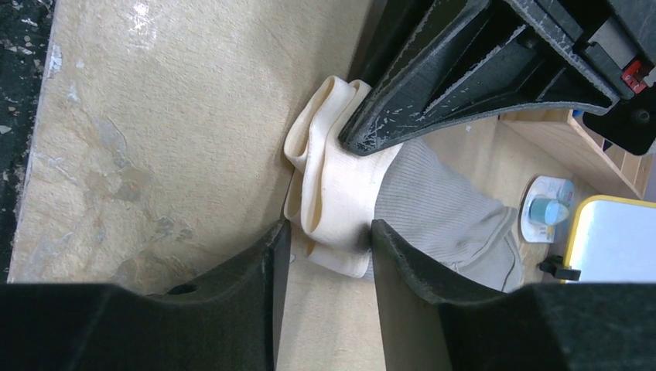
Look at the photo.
Relative to the jaws, the side-to-side position of the grey ribbed cloth @ [452, 222] is 8.3 centimeters to the right.
From the fingertips, the distance to the pale wooden divided box @ [613, 170] comes to 35.7 centimeters.
The forward distance from the fingertips along the gripper's pointing direction to the grey ribbed cloth @ [452, 222] is 4.6 centimeters.
